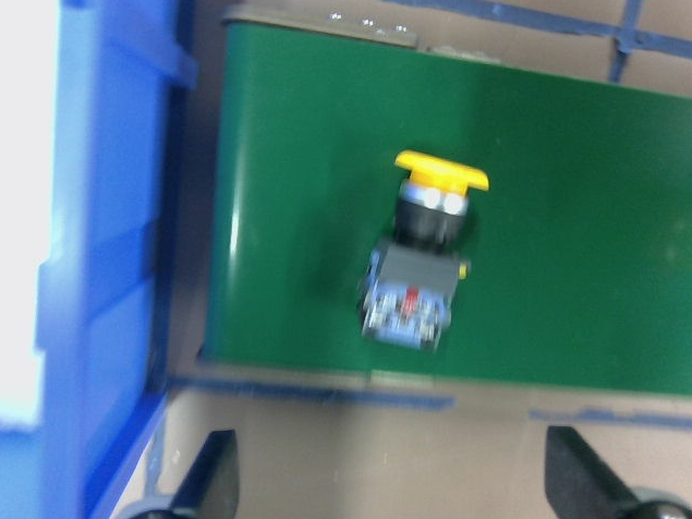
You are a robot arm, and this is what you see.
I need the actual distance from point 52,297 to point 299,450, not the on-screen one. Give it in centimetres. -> 21.2 cm
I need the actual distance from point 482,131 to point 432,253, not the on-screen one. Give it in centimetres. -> 6.0 cm
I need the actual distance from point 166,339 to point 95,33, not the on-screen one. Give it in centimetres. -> 19.6 cm
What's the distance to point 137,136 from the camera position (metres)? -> 0.216 m
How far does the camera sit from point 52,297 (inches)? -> 5.9 in
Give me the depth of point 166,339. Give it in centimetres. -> 29.7 cm
